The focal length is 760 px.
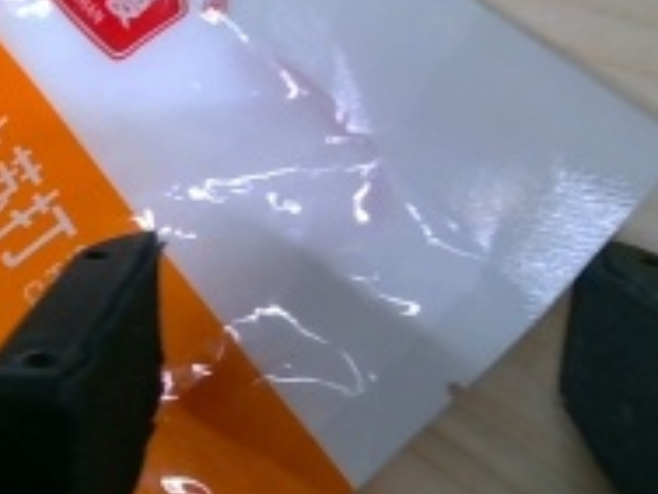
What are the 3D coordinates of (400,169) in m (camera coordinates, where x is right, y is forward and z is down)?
(0.011, 0.118, -0.012)

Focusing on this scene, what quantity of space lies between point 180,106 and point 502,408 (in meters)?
0.07

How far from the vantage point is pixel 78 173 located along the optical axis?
13.0 centimetres

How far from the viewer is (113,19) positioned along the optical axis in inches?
5.41

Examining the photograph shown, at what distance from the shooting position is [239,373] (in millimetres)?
112

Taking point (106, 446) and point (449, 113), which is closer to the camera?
point (106, 446)

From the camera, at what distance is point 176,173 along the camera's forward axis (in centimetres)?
12.7

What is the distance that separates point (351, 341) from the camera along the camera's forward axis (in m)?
0.11

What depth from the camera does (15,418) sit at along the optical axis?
6.6 cm

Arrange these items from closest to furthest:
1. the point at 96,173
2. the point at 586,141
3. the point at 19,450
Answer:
the point at 19,450 → the point at 586,141 → the point at 96,173

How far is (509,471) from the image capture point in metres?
0.11

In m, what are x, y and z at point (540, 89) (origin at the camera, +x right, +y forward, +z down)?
(0.031, 0.114, -0.024)

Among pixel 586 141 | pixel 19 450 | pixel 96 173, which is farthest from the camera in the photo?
pixel 96 173

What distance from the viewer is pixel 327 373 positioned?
4.40 inches

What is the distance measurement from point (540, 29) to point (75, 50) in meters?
0.08

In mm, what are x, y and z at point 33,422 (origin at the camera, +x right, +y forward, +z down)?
(-26, 66, 15)

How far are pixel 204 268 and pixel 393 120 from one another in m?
0.04

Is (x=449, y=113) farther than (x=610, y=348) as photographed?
Yes

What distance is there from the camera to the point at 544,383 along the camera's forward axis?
111mm

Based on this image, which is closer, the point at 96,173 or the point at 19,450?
the point at 19,450

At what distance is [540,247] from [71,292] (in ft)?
0.21

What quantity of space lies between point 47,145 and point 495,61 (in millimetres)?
78
